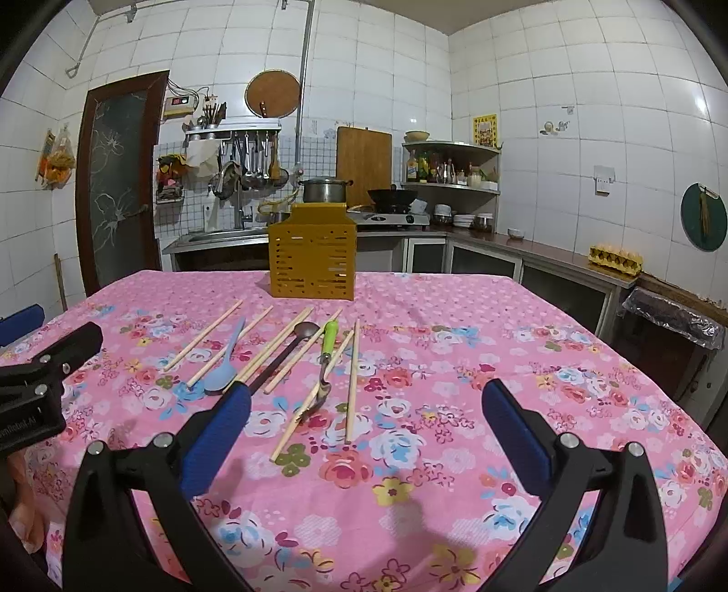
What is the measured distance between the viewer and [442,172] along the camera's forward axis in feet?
5.81

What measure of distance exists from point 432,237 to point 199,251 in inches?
48.78

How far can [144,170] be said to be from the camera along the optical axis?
1.17 m

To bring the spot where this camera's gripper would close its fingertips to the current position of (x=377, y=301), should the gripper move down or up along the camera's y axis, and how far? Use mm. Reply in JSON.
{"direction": "up", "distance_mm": 33}

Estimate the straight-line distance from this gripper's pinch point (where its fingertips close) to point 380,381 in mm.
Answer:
147

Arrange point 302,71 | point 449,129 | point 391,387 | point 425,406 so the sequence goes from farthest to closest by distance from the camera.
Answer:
point 449,129 > point 302,71 > point 391,387 > point 425,406

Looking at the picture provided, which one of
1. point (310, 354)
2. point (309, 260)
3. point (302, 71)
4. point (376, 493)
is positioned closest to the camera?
point (376, 493)

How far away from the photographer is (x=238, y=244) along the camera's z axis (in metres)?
1.09

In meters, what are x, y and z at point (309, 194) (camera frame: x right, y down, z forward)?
(-0.303, -0.568, 1.432)

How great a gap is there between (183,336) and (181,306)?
131 millimetres

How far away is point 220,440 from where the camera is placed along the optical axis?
0.253 feet

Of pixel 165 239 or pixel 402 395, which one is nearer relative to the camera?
pixel 402 395

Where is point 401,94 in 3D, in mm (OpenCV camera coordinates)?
(289, -1595, 1749)

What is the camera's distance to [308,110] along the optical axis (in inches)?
59.70

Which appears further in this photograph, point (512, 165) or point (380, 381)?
point (512, 165)

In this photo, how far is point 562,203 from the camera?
136.4cm

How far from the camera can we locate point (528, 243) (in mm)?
1486

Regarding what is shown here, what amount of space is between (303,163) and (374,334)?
162.3 cm

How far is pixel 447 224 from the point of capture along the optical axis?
2034 mm

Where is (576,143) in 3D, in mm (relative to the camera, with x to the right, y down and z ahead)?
(1300, -955, 1149)

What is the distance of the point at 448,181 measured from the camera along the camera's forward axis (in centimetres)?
179.2

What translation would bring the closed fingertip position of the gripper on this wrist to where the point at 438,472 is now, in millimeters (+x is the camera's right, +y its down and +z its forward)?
(50, 84, 34)

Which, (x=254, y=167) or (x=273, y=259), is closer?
(x=273, y=259)

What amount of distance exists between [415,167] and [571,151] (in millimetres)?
1151

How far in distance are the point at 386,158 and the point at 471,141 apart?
0.76m

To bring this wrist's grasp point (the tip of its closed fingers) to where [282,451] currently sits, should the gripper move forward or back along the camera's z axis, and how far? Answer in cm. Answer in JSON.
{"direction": "forward", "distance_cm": 4.8}
